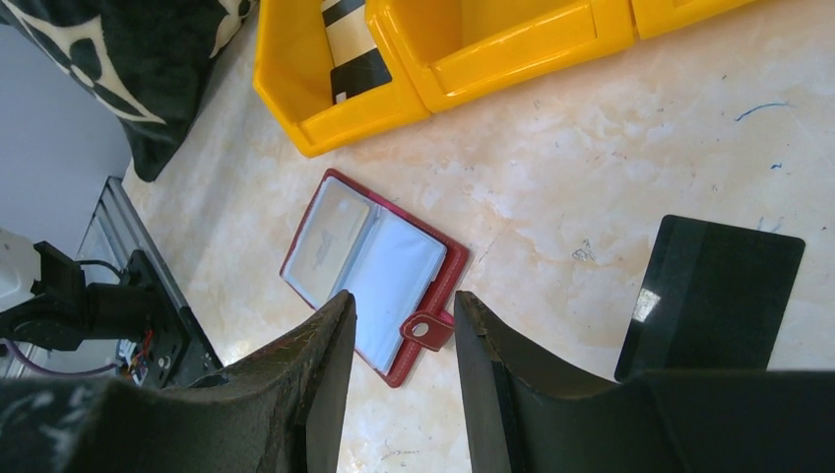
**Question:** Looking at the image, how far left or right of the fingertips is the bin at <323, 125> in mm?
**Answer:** 64 left

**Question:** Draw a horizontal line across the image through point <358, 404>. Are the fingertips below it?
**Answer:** No.

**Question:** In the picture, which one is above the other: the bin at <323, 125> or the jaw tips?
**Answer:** The bin at <323, 125>.

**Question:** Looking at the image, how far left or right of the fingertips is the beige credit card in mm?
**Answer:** 56 left

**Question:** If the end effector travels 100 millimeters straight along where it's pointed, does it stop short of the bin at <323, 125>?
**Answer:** Yes.

